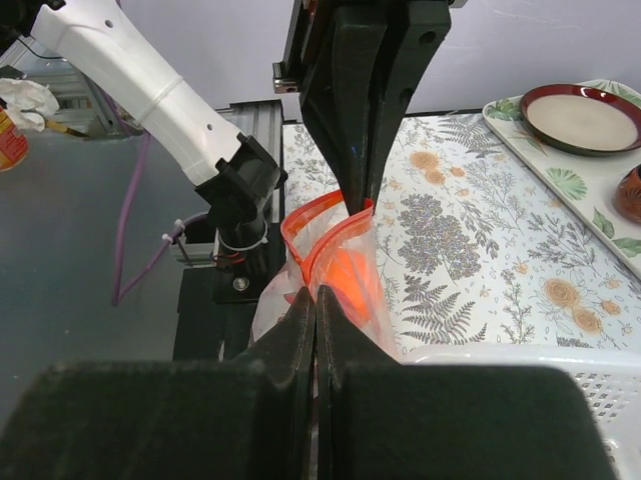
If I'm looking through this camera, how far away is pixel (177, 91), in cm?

About 38.0 cm from the camera.

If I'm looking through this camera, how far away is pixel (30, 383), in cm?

About 42.6 cm from the camera.

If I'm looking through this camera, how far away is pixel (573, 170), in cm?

About 59.9 cm from the camera.

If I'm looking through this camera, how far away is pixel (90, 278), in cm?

About 50.8 cm from the camera.

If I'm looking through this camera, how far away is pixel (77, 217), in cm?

About 57.5 cm from the camera.

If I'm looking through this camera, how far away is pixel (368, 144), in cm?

About 22.3 cm from the camera.

